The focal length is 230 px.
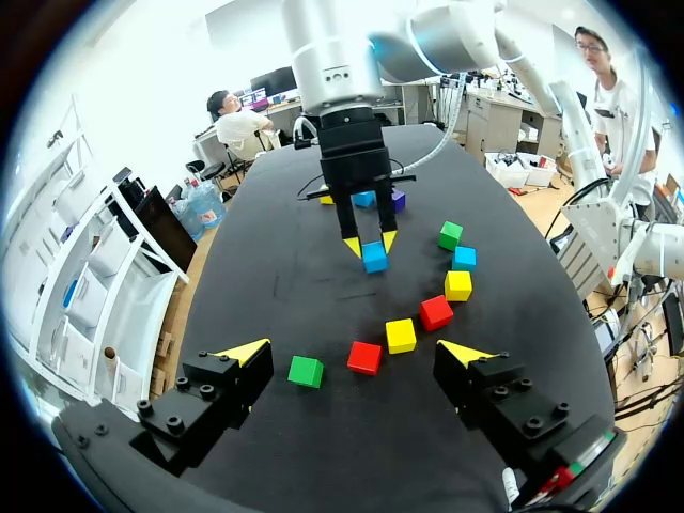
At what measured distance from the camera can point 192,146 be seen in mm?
2019

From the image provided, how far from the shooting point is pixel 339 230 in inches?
15.73

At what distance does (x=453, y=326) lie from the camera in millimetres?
258

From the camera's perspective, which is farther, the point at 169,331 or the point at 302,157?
the point at 169,331

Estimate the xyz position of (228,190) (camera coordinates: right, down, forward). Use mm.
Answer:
(-1421, -811, 2205)

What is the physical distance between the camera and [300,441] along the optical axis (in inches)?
7.51

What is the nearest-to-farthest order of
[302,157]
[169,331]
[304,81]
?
[304,81]
[302,157]
[169,331]

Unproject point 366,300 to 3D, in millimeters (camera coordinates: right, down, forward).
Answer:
(18, 53, 303)

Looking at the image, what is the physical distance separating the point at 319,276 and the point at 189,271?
1735 millimetres

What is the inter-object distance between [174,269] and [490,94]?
2970mm

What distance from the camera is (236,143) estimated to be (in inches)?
64.73

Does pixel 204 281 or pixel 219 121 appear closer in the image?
pixel 204 281

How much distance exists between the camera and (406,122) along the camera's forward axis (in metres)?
2.518

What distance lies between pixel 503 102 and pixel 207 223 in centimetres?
288.7

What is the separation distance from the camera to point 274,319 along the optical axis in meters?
0.303

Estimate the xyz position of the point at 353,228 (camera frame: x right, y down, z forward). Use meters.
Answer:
(0.001, -0.044, 0.293)

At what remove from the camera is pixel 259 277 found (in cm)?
35.7

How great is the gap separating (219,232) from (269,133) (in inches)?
74.80

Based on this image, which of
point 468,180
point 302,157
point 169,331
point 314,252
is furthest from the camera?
point 169,331

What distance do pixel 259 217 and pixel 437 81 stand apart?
261.1 centimetres

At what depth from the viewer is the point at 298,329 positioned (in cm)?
28.8

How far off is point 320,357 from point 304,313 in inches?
2.71

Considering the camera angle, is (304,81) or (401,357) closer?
(304,81)
